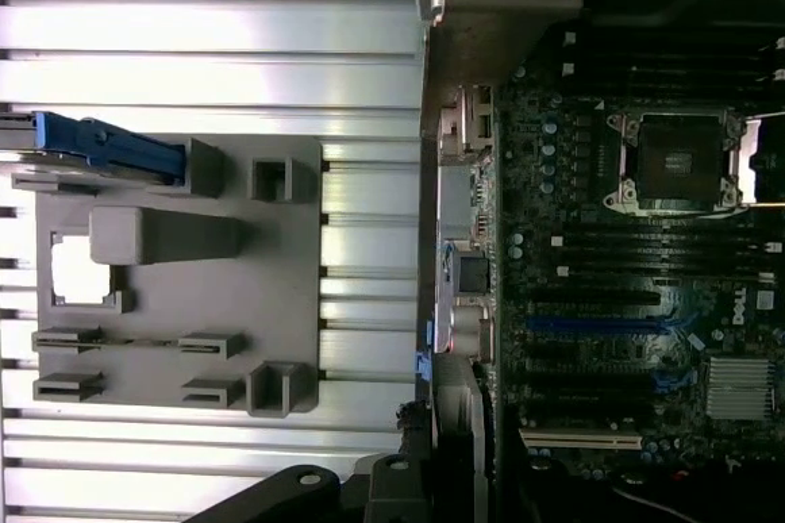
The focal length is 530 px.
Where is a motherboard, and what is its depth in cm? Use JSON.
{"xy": [680, 308], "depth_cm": 37.7}
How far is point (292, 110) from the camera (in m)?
0.397
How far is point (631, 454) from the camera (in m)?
0.381
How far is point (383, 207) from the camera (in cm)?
39.9
